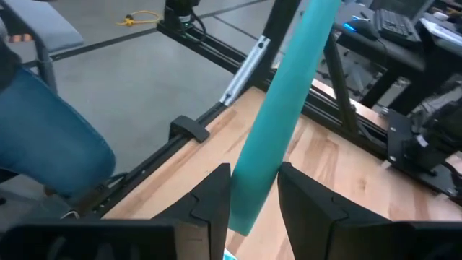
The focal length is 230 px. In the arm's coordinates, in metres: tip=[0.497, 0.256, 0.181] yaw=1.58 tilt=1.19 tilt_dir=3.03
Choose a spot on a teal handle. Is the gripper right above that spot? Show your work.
Teal handle: pixel (284, 108)
Where the gripper would land: (254, 171)
Error right in the picture: about 0.003 m
Error up in the picture: about 0.012 m
Picture right, in the arm's axes = (cos(yaw), sin(yaw)) = (cos(1.58), sin(1.58)) = (-0.009, 1.000)
Picture up, in the arm's axes = (-sin(yaw), cos(yaw)) = (-1.000, -0.009)
Move = error right * picture right + error up * picture up = 0.003 * (-0.009, 1.000) + 0.012 * (-1.000, -0.009) = (-0.012, 0.003) m
New position = tip + move = (0.497, 0.256) + (-0.012, 0.003) = (0.485, 0.259) m
Distance to move = sqrt((-0.012)^2 + 0.003^2) = 0.012 m
Lined up (within 0.02 m)? 0.012 < 0.02, so yes
